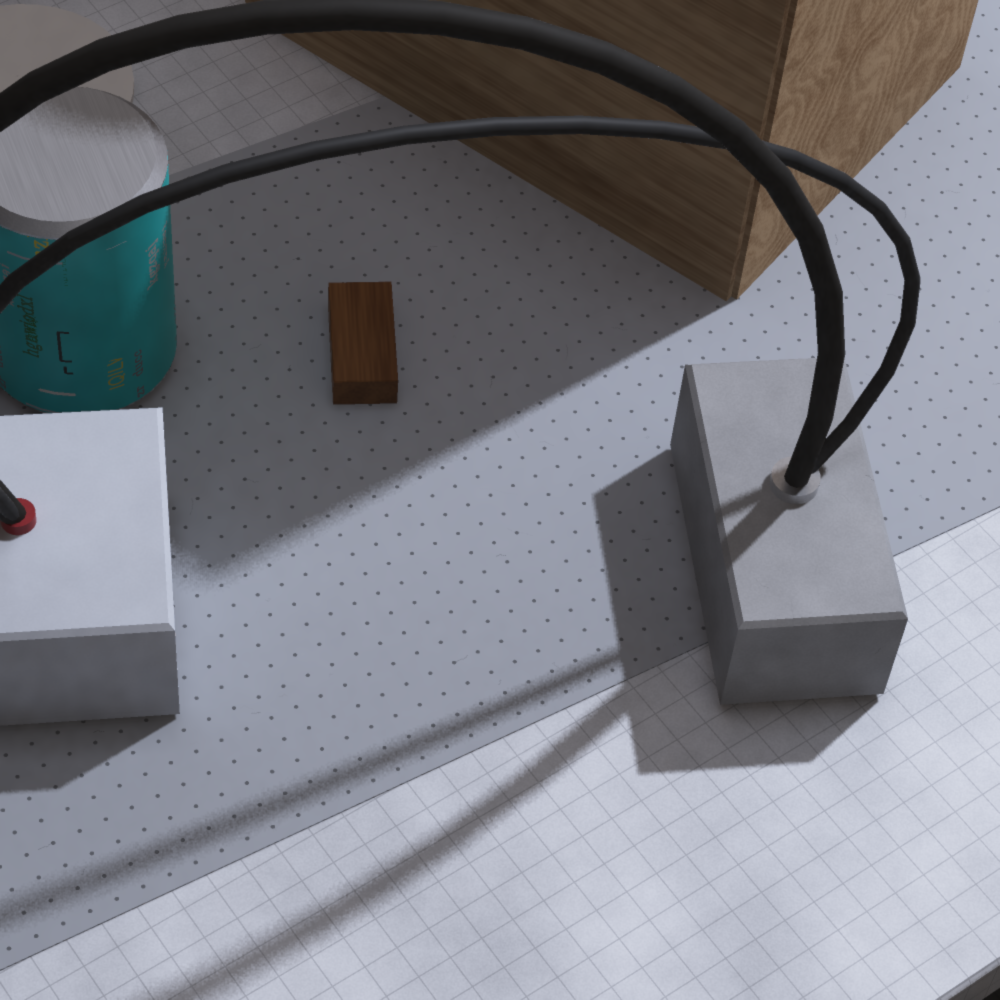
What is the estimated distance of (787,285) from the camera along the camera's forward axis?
43.51 inches

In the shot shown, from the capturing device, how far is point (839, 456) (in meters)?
0.988

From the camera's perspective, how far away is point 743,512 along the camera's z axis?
97.0 cm

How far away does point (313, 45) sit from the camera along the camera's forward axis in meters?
1.162

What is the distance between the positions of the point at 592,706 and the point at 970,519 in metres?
0.171

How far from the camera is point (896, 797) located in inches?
38.07

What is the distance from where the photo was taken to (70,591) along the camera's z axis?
3.041 feet

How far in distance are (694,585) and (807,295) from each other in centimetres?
15.3

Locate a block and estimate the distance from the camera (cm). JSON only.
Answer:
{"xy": [362, 343], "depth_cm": 105.4}

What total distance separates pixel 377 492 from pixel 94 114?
0.573ft

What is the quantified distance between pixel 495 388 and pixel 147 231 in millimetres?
160

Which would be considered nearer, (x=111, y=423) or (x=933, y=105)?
(x=111, y=423)

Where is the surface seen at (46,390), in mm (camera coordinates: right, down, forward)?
(-170, -41, 1026)

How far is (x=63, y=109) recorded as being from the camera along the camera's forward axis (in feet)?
3.237

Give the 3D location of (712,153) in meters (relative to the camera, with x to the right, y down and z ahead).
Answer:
(0.081, -0.132, 1.045)

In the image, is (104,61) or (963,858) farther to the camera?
(963,858)

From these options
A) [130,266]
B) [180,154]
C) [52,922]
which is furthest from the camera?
[180,154]

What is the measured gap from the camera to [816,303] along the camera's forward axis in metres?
0.868
